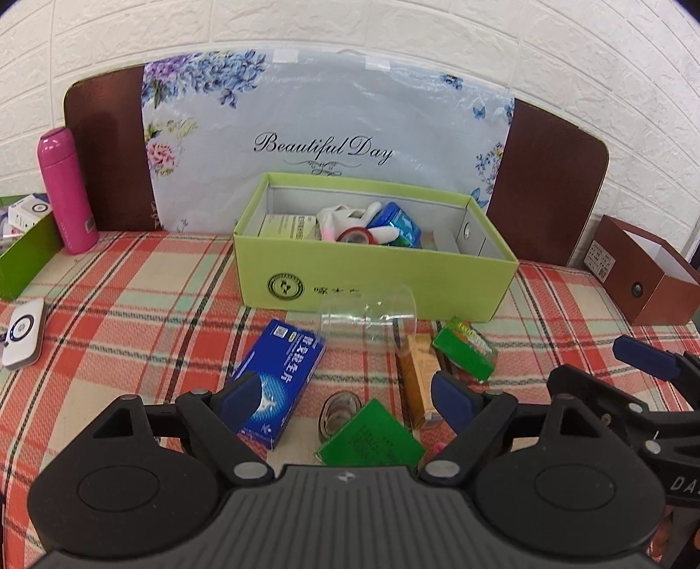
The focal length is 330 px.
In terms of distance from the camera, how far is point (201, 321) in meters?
0.307

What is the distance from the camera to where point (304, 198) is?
409mm

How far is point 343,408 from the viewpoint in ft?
0.790

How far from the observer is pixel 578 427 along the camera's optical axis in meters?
0.070

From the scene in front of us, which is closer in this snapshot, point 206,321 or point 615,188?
point 206,321

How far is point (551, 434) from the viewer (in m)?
0.064

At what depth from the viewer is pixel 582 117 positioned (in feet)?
1.136

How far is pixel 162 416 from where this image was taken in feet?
0.279

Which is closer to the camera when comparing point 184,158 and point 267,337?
point 267,337

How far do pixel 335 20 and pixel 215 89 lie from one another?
167mm

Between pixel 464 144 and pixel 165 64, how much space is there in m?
0.402

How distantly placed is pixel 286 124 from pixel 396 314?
10.34 inches

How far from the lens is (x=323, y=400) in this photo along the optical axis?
264mm

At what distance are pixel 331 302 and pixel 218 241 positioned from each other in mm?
211

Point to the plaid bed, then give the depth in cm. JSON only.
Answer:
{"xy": [131, 307], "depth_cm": 30.6}

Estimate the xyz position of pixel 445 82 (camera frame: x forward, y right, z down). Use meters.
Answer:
(0.320, 0.121, -0.260)

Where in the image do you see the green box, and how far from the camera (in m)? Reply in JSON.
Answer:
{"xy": [376, 280], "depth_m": 0.305}

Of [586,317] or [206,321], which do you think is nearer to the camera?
[206,321]

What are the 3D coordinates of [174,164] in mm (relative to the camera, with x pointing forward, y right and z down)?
(367, -230, -177)
